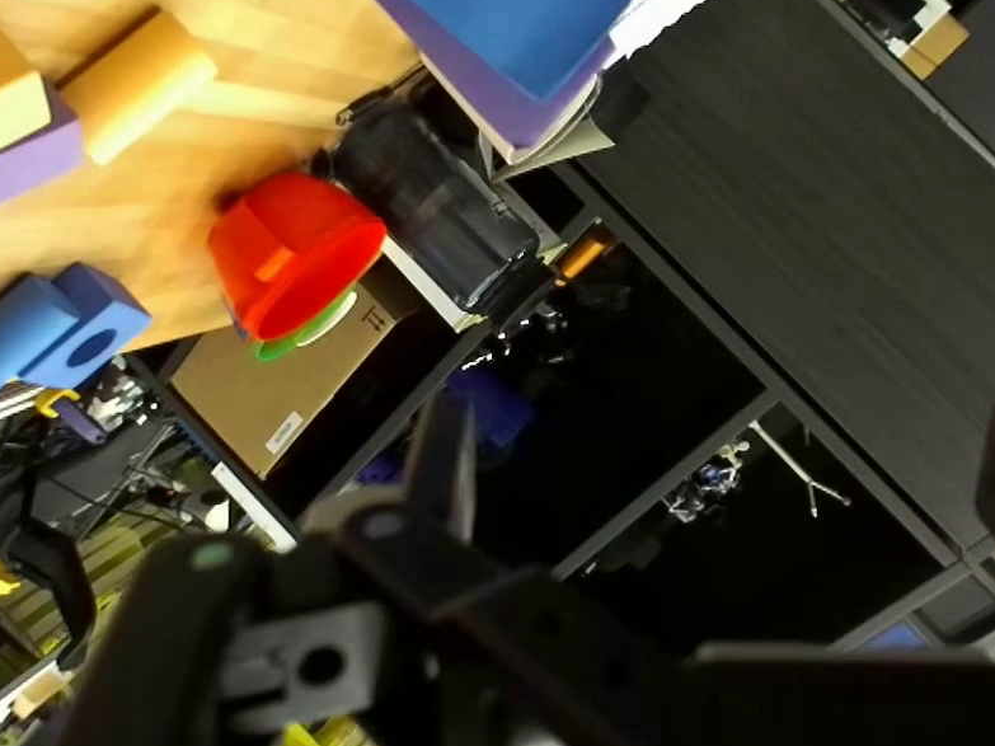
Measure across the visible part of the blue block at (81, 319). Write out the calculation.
Real size ≈ 8.2 cm
Endpoints: (20, 376), (119, 285)
Apparent size = √((119 - 20)² + (376 - 285)²) = 134 px
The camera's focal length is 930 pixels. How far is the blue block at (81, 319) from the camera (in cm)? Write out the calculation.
Depth = focal length · real size / apparent size = 930 · 8.2 / 134 = 56.9 cm
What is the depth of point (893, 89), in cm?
121.2
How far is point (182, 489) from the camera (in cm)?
342.2
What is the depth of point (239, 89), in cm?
59.9
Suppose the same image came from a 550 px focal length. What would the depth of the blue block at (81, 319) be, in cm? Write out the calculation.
Depth = focal length · real size / apparent size = 550 · 8.2 / 134 = 33.7 cm
